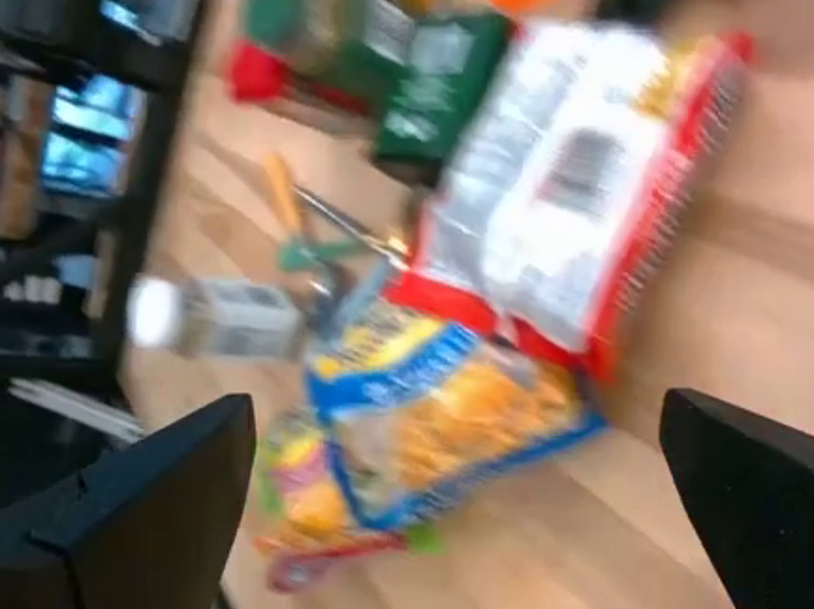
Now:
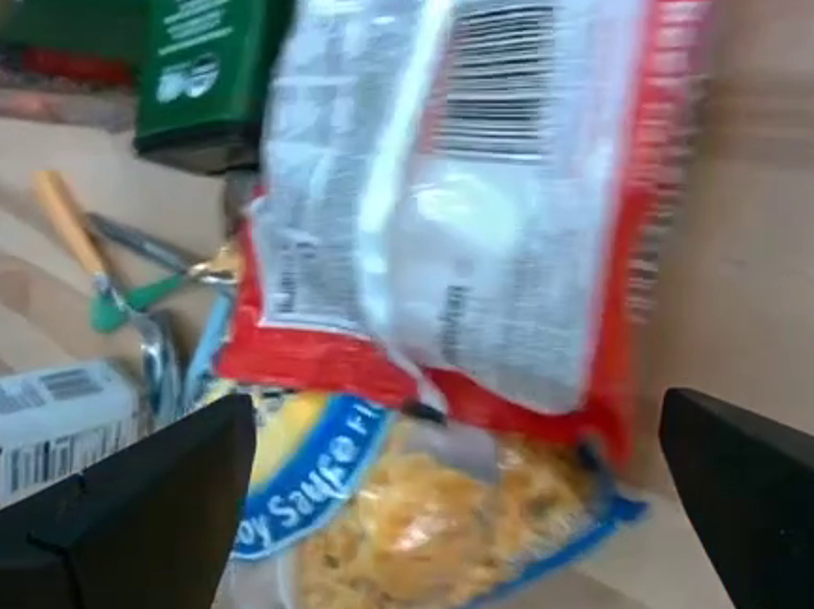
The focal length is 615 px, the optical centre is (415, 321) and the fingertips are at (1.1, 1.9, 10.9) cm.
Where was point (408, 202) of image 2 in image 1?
[522, 221]
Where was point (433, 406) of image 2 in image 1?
[505, 337]
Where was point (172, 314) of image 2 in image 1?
[340, 268]
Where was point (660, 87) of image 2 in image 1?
[662, 194]
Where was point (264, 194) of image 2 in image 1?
[444, 200]
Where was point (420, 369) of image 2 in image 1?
[505, 313]
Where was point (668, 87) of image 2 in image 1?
[666, 195]
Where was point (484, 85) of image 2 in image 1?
[575, 172]
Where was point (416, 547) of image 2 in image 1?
[473, 418]
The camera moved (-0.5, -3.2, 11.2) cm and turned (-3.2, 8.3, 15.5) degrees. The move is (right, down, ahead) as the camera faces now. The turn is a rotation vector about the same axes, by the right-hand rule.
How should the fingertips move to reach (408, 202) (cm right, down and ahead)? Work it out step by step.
In image 1: (522, 221)
Lens distortion: small, but the point shifts too little to triangulate reliably
Depth by eye ~ 12.0 cm
Right of the camera = (x - centre x) * depth / focal length = (408 - 415) * 12.0 / 615 = -0.1 cm
Down from the camera = (y - centre y) * depth / focal length = (202 - 321) * 12.0 / 615 = -2.3 cm
From the fingertips = (right, down, depth) - fingertips = (-0.1, -2.3, 12.0) - (1.1, 1.9, 10.9) = (-1.2, -4.2, 1.1) cm
Is that point where the fingertips would close? no
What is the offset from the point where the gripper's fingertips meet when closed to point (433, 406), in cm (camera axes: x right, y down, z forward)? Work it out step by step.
In image 1: (505, 337)
Lens distortion: small
With the camera's turn undone = (505, 337) rotated by (3.2, -8.3, -15.5) degrees = (413, 291)
Shift in y = 291 - 406 = -115 px
Pixels from centre = 291 - 321 = -30 px
Depth = (focal length * move down - pixels from centre * move ahead) / shift = (615 * (-3.2) - (-30) * 11.2) / (-115) = (-1968 - (-336)) / (-115) = -1632 / (-115) = 14.2 cm
Right of the camera = (x - centre x) * depth / focal length = (433 - 415) * 14.2 / 615 = 0.4 cm
Down from the camera = (y - centre y) * depth / focal length = (406 - 321) * 14.2 / 615 = 2.0 cm
From the fingertips = (right, down, depth) - fingertips = (0.4, 2.0, 14.2) - (1.1, 1.9, 10.9) = (-0.7, 0.1, 3.3) cm
Is that point where the fingertips would close? no
